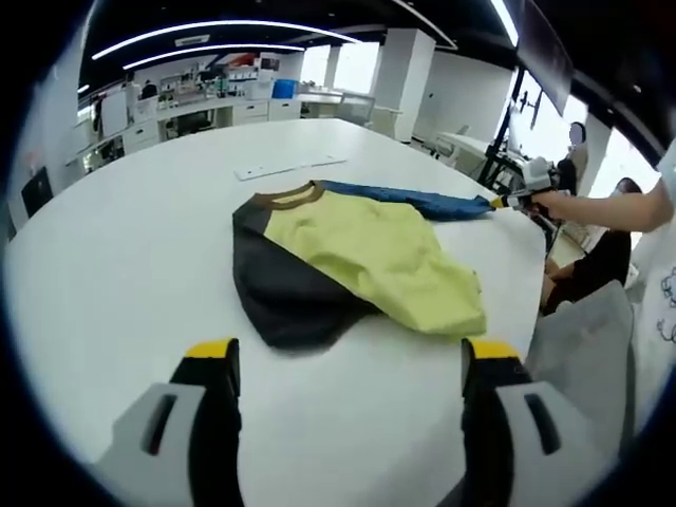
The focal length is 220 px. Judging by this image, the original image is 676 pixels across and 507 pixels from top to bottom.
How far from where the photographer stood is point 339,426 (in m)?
0.144

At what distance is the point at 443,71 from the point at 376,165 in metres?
5.302

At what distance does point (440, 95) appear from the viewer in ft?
12.848

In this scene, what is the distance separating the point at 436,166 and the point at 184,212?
781 mm

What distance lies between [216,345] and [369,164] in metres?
0.592

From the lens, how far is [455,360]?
20.4 cm

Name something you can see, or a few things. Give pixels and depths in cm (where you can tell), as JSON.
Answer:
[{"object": "flat white sheet", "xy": [290, 166], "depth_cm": 49.7}, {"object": "black sleeve", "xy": [281, 285], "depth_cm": 21.7}, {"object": "brown collar", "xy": [290, 194], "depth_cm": 38.4}, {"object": "white table", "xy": [116, 264]}]

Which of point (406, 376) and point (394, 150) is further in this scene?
point (394, 150)

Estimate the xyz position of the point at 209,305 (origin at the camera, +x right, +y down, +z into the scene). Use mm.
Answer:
(-151, 62, 204)

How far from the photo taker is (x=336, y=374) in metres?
0.181

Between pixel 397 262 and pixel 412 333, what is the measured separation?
0.082 meters

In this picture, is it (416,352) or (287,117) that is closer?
(416,352)

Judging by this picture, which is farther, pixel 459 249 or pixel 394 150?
pixel 394 150

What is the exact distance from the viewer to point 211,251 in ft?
0.855

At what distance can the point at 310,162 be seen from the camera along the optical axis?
1.749ft

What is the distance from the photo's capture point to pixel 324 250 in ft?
0.852

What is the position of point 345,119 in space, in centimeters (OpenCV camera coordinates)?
(-2.3, -160.7, 244.7)

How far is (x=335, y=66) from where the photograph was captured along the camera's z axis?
15.898 feet
